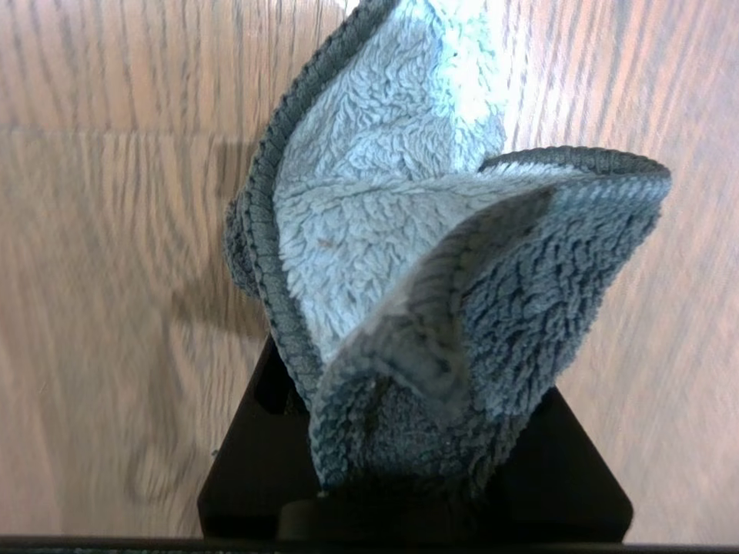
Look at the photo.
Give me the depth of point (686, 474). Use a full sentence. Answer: The depth of point (686, 474) is 36.4 cm.
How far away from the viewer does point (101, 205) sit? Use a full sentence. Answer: Point (101, 205) is at a depth of 23.7 cm.
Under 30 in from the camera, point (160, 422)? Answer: Yes
